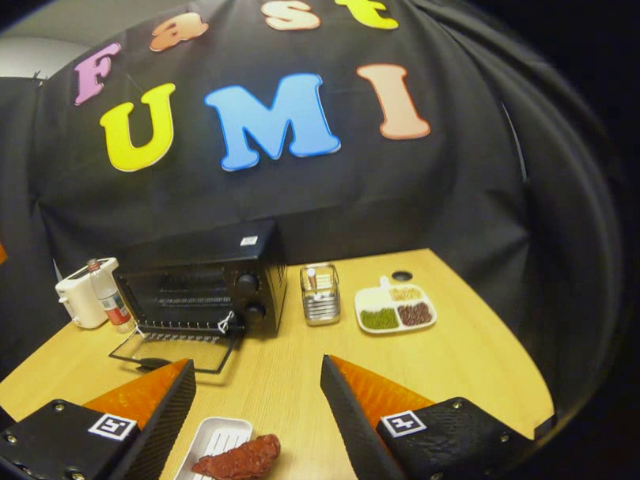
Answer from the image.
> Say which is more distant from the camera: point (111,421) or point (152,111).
point (152,111)
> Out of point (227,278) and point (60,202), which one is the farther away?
point (60,202)
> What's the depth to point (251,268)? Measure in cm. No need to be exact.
around 40 cm
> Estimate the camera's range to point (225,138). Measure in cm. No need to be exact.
around 62 cm
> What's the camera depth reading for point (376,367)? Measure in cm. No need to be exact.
around 35 cm
